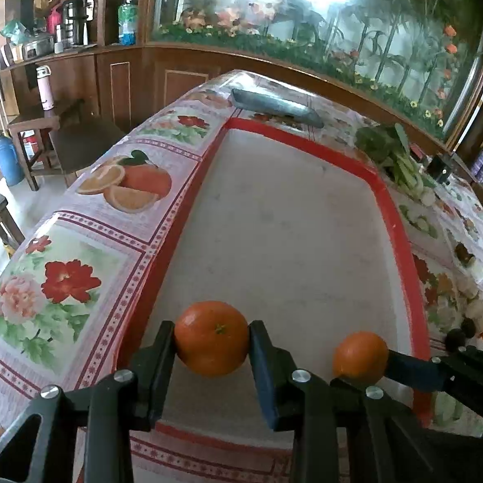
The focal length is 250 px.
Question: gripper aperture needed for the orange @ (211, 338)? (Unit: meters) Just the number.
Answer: 0.033

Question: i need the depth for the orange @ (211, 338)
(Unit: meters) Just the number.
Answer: 0.100

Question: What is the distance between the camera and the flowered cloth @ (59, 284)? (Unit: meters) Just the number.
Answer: 0.143

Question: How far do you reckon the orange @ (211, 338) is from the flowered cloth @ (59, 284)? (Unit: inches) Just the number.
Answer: 4.3

